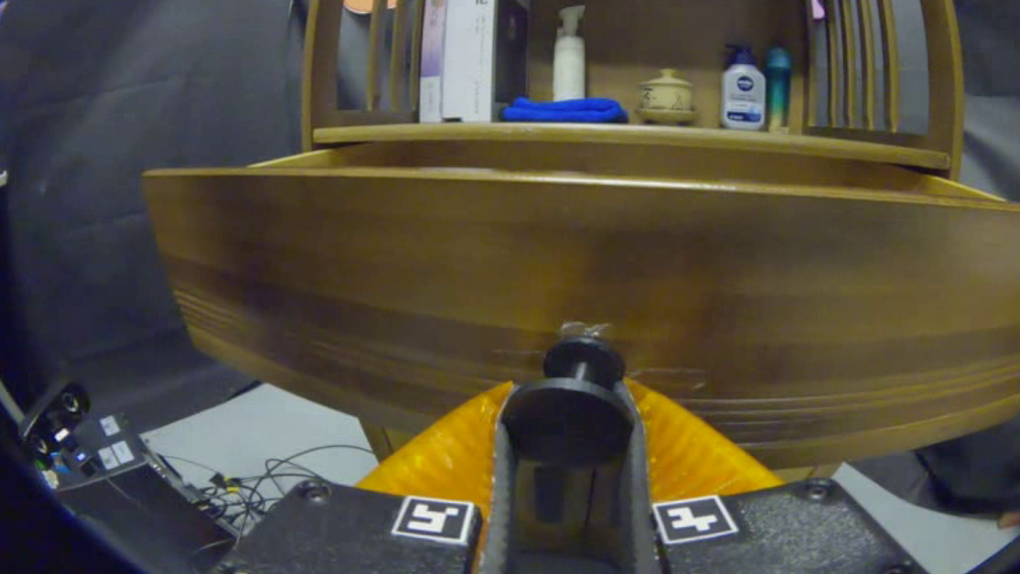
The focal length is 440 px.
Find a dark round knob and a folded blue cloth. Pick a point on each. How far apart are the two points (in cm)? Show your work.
Dark round knob: pixel (584, 357), depth ≈ 12.9 cm
Folded blue cloth: pixel (564, 111), depth ≈ 49.0 cm
Difference in the image plane ≈ 20.0 cm
Depth difference = 49.0 − 12.9 = 36.1 cm
Straight-line distance = √(difference in the image plane² + depth difference²) = √(20.0² + 36.1²) = 41.3 cm
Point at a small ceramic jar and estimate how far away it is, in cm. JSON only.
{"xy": [665, 98], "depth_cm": 54.7}
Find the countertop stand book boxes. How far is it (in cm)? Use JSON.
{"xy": [477, 36], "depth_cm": 46.8}
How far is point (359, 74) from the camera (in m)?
0.97
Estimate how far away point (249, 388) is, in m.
1.01
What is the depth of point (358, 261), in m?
0.15
